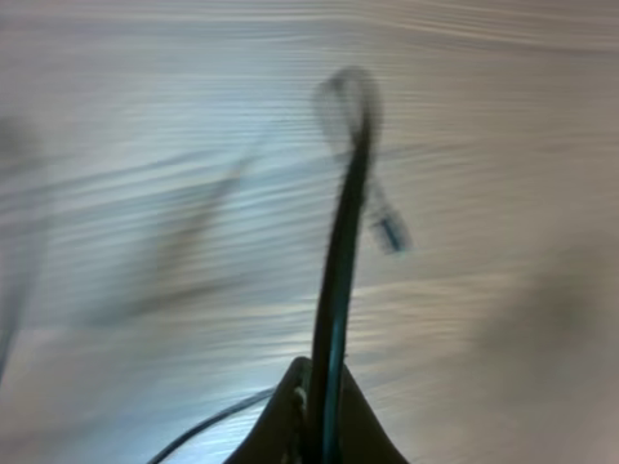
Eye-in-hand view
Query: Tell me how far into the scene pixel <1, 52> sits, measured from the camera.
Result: ~28.6 centimeters
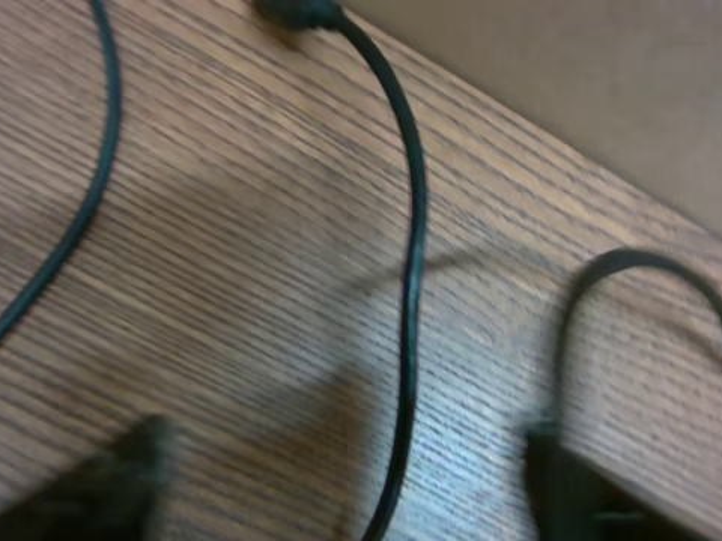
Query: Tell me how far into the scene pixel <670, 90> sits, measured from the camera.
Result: ~15.6 centimeters
